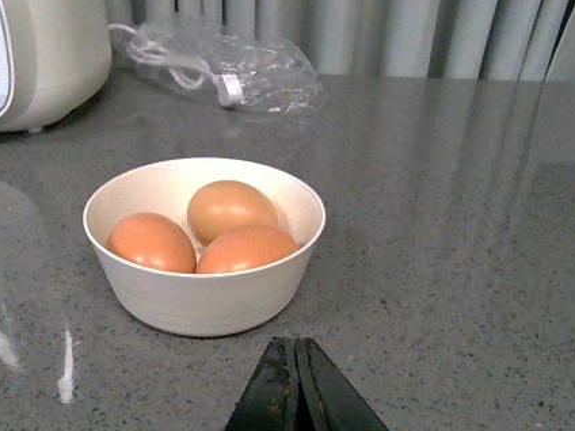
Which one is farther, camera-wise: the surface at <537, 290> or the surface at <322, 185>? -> The surface at <322, 185>
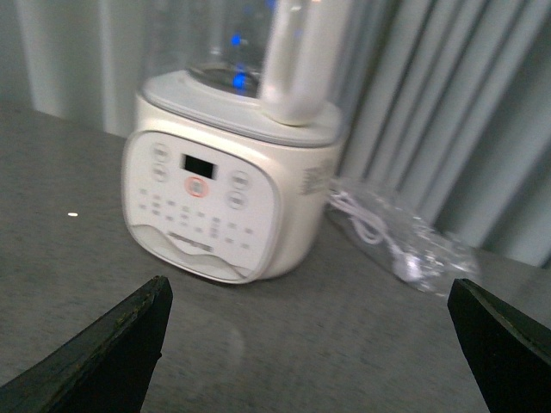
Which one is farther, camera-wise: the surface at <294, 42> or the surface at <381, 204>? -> The surface at <381, 204>
